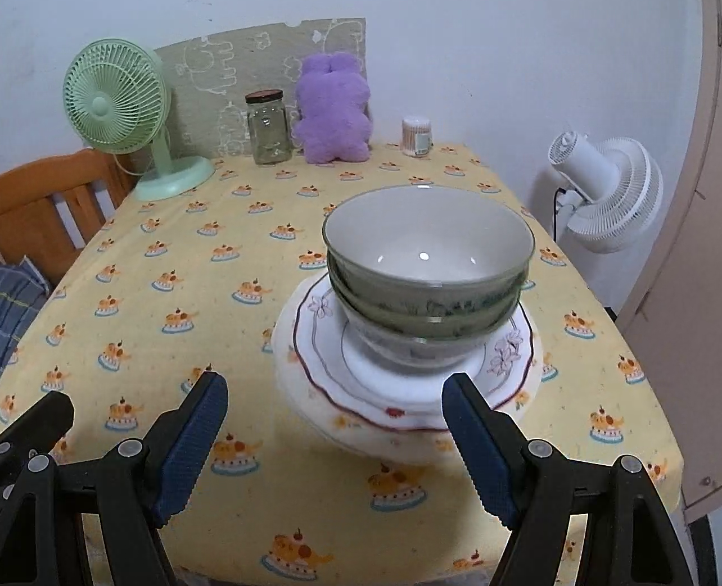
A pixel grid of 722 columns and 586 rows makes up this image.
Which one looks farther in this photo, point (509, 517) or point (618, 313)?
point (618, 313)

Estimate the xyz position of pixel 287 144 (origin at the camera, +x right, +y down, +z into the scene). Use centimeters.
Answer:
(-13.7, -28.6, 61.0)

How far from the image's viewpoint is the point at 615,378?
256mm

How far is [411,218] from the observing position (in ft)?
0.776

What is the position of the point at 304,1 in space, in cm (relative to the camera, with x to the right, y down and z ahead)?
(-9.4, -55.4, 47.9)

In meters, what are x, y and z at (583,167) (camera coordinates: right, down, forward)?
(0.458, -0.249, 0.566)

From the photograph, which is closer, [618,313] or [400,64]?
[400,64]

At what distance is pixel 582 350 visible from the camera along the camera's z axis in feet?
0.936

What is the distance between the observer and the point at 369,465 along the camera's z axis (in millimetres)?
218

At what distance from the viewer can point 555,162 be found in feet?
1.983

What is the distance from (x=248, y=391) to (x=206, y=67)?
2.108 ft

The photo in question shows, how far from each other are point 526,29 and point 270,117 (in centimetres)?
59.0

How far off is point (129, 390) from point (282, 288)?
18.8cm

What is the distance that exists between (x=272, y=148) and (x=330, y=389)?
0.528m

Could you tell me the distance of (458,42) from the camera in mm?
557

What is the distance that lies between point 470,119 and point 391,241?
1.985 feet

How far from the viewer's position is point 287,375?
229mm

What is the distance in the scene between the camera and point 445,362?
0.675 feet

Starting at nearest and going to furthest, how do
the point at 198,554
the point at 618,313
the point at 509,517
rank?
the point at 509,517 < the point at 198,554 < the point at 618,313

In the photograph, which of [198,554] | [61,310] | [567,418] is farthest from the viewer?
[61,310]

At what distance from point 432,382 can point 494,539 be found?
0.413 feet

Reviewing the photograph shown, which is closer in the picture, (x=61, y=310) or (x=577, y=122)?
(x=61, y=310)

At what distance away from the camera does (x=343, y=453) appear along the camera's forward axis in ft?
0.737
